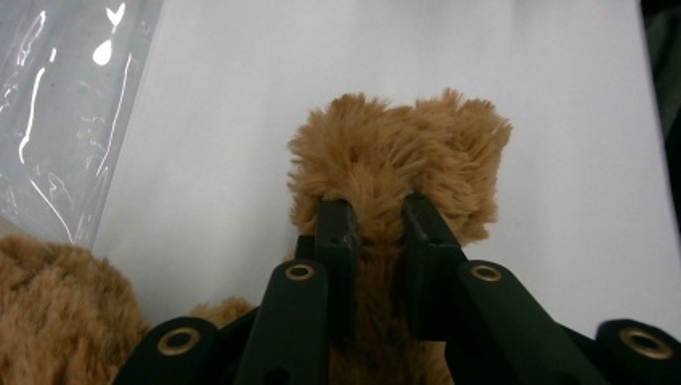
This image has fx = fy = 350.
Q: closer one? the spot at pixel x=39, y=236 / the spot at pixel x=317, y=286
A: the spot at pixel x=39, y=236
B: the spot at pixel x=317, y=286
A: B
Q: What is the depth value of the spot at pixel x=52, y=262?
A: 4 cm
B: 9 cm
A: B
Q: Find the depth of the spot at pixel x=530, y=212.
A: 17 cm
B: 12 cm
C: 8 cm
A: A
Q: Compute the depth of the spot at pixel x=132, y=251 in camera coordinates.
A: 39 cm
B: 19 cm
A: B
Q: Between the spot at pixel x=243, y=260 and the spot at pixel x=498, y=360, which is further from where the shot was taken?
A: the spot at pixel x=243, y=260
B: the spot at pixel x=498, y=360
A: A
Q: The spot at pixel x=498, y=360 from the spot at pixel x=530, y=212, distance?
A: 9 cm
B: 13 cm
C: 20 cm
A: B
